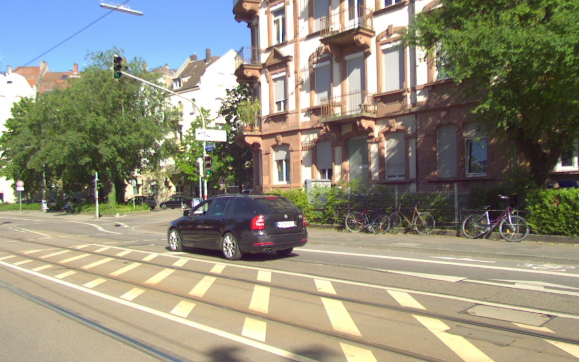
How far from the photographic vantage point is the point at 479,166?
62.0 feet

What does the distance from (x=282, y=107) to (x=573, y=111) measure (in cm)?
1563

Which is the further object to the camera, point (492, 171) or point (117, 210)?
point (117, 210)

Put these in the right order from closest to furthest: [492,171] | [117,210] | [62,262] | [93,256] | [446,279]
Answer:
1. [446,279]
2. [62,262]
3. [93,256]
4. [492,171]
5. [117,210]

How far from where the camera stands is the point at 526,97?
12.9m

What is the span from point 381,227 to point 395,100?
7.40 meters

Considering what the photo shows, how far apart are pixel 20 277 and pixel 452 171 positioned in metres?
15.3

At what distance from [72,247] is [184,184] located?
50.8 m

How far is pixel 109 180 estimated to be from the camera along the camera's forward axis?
39406mm

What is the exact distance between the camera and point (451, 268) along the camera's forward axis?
9.38m

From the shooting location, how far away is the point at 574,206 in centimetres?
1162

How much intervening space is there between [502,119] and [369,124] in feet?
31.0

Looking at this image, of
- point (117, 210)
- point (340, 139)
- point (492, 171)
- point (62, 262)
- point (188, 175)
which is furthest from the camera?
point (188, 175)

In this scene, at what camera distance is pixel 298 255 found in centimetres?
993

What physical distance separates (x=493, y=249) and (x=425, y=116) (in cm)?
927

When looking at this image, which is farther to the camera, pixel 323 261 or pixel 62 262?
pixel 62 262

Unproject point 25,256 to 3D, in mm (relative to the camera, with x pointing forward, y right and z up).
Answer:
(14327, -7935, -2196)

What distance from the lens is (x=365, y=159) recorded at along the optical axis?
885 inches

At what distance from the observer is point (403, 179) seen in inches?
831

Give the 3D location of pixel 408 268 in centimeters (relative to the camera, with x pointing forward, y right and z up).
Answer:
(964, 235, -169)

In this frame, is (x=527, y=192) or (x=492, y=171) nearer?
(x=527, y=192)

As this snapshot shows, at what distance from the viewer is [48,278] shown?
969 centimetres

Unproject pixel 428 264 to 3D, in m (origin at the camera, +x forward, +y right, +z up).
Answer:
(10.08, 2.88, -1.68)
